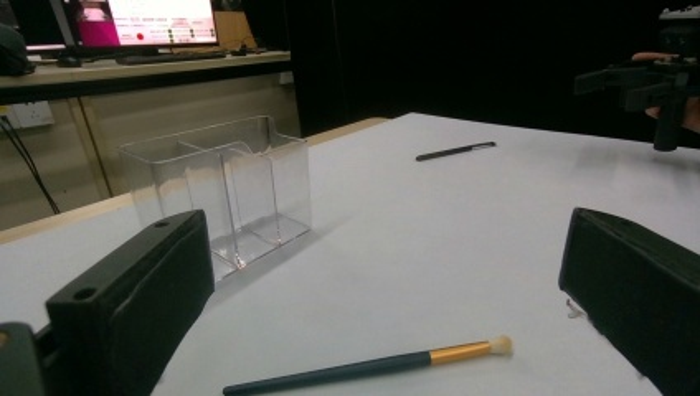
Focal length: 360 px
The gold brush at 372,367 is at a depth of 19.5 cm.
The picture puts point 329,319 at a depth of 23.6 cm.
The direct distance between point 329,319 and the monitor at 141,20 works out to 184.2 cm.
A straight line from the gold brush at 372,367 to the organizer at 218,187 would be 15.4 cm long.
Looking through the camera, the organizer at 218,187 is about 25.0 cm away.
The 3D distance between point 227,350 and point 93,210 comes to 33.5 cm.
